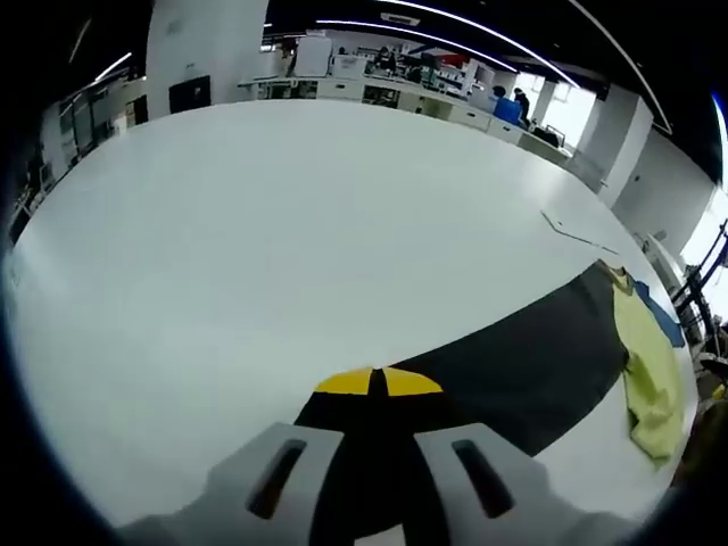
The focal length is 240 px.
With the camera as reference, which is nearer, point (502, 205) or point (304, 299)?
point (304, 299)

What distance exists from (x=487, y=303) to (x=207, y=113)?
2.845 ft

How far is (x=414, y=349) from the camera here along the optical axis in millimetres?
139

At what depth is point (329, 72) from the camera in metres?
1.482

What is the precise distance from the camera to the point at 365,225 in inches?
8.32

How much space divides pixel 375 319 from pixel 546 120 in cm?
661.4

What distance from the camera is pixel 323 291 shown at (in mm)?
157

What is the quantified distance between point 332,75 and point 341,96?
232 millimetres

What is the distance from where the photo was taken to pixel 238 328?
5.00 inches

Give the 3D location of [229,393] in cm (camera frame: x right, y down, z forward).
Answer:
(-8.0, 6.9, 10.0)

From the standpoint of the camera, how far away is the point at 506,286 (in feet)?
0.629

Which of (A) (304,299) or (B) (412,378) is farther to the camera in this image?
(A) (304,299)

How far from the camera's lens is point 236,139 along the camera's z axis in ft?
1.080

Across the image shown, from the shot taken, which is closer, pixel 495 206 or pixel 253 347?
pixel 253 347

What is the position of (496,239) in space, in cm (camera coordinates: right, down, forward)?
(13.2, -3.0, 23.8)

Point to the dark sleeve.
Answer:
(518,365)

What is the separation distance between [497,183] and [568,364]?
12.64 inches

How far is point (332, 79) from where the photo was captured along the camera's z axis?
1.416 meters
